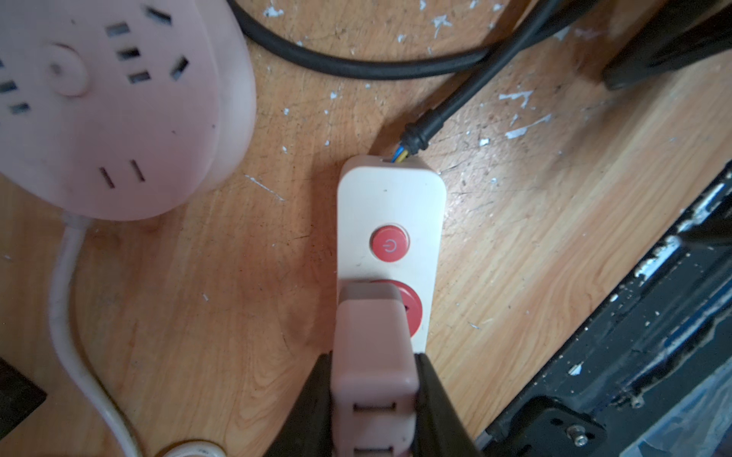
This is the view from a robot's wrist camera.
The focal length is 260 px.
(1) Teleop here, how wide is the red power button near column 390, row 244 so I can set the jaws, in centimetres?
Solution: 1.5 centimetres
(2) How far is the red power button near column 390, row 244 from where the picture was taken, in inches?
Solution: 4.2 inches
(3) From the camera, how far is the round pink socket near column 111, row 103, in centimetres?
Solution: 8.8 centimetres
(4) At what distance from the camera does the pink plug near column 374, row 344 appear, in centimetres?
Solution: 8.1 centimetres
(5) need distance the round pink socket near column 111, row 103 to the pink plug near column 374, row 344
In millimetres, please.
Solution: 117 millimetres
